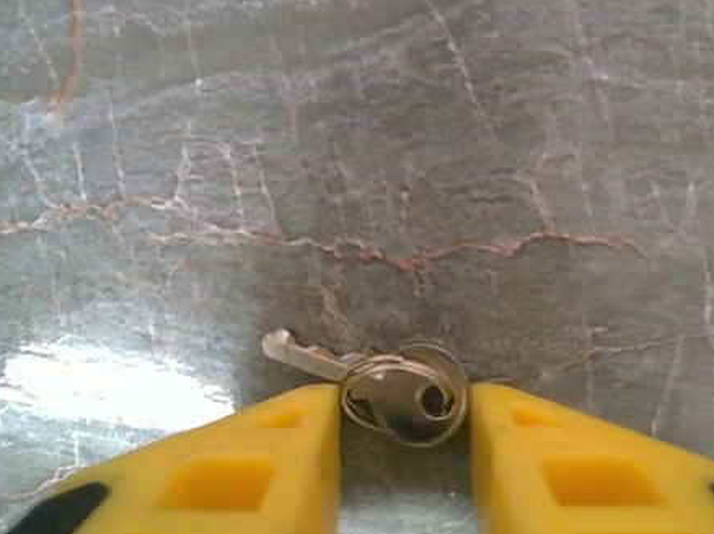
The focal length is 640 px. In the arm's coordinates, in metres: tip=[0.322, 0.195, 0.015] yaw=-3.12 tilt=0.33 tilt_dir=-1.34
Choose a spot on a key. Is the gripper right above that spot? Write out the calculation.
Key: at (396, 391)
Going straight down, the gripper lands at: (408, 414)
Gap right in the image ≈ -0.002 m
Gap up in the image ≈ 0.004 m
Image right, in the arm's axes = (cos(yaw), sin(yaw)) = (cos(-3.12), sin(-3.12)) = (-1.000, -0.022)
Image up, in the arm's axes = (-sin(yaw), cos(yaw)) = (0.022, -1.000)
Move = gap right · image right + gap up · image up = -0.002 · (-1.000, -0.022) + 0.004 · (0.022, -1.000) = (0.002, -0.004) m
Target = tip + move = (0.322, 0.195) + (0.002, -0.004) = (0.324, 0.191) m
Distance to move = √(0.002² + (-0.004)²) = 0.004 m
Lined up (within 0.02 m)? 0.004 < 0.02, so yes
